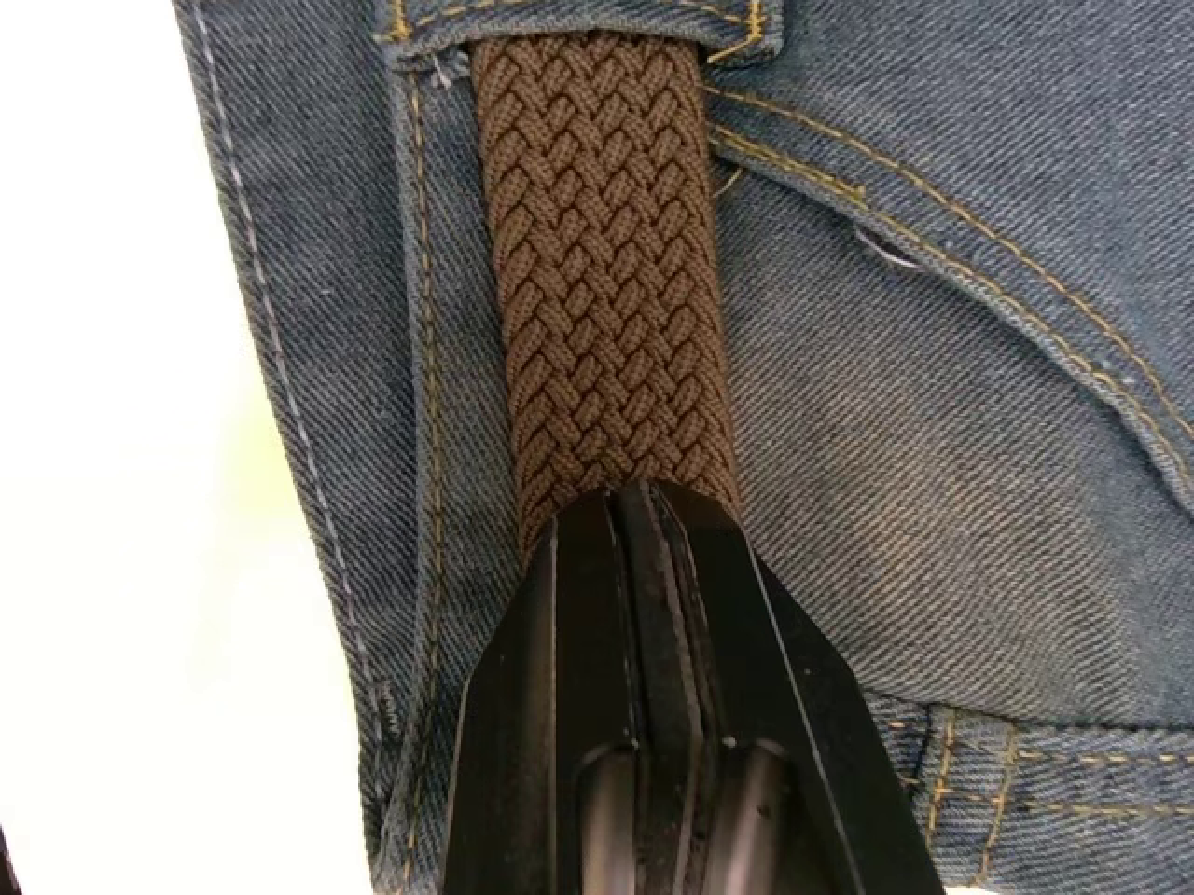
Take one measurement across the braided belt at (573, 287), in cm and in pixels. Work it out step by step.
Real size: about 2.7 cm
Opposite edges: (497, 295), (715, 273)
Size in the image = sqrt((715 - 497)^2 + (295 - 273)^2) = 219 px
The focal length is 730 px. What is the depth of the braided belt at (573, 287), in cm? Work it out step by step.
Distance from the camera = focal length * real size / size in the image = 730 * 2.7 / 219 = 9.0 cm
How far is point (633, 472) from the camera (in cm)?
9.0
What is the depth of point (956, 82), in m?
0.091
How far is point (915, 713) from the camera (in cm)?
9.7
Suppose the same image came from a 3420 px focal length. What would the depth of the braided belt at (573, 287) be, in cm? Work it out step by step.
Distance from the camera = focal length * real size / size in the image = 3420 * 2.7 / 219 = 42.2 cm
